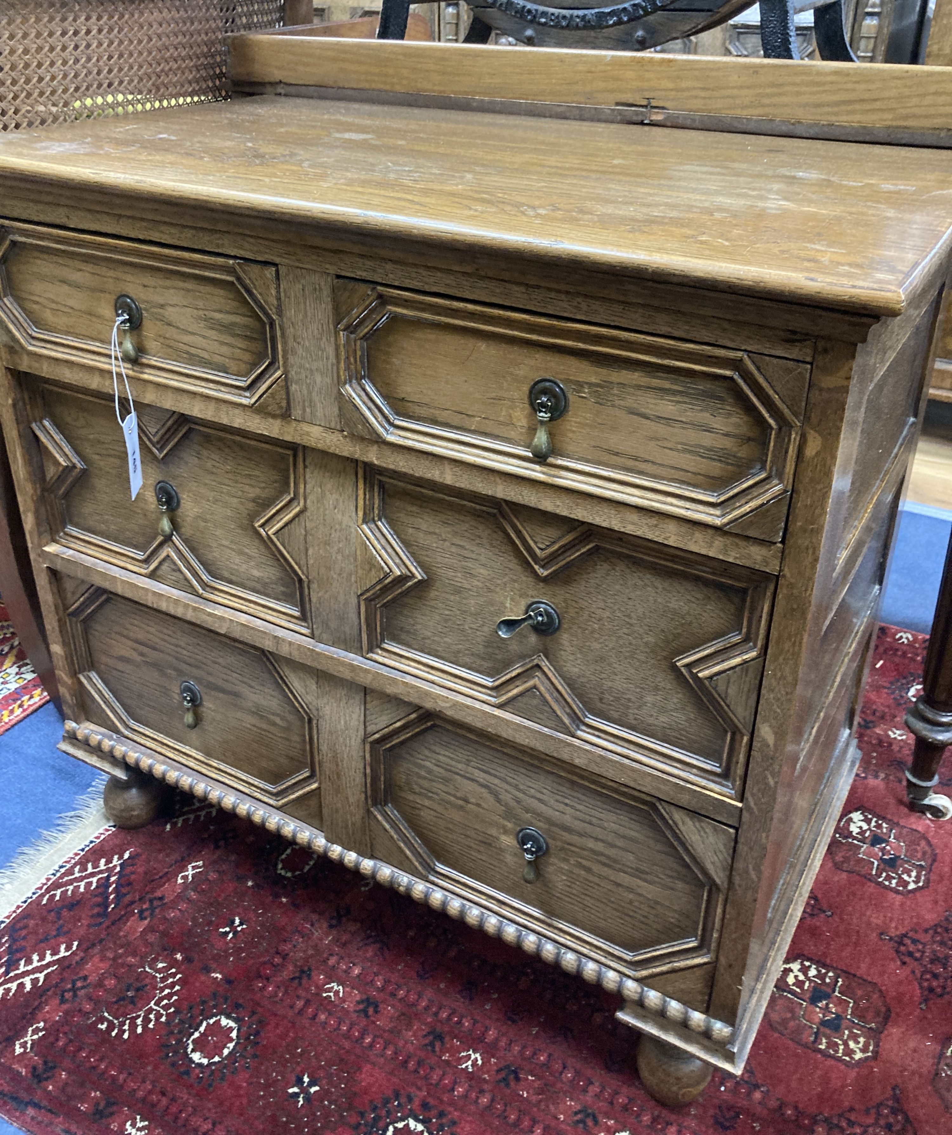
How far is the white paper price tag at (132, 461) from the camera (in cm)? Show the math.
Opposite edges: (128, 414), (135, 497)
Physical size ~ 8.2 cm
Size in pixels = sqrt((135 - 128)**2 + (497 - 414)**2) = 83 px
Focal length ~ 1010 px
Depth = focal length * physical size / size in pixels = 1010 * 8.2 / 83 = 99.8 cm
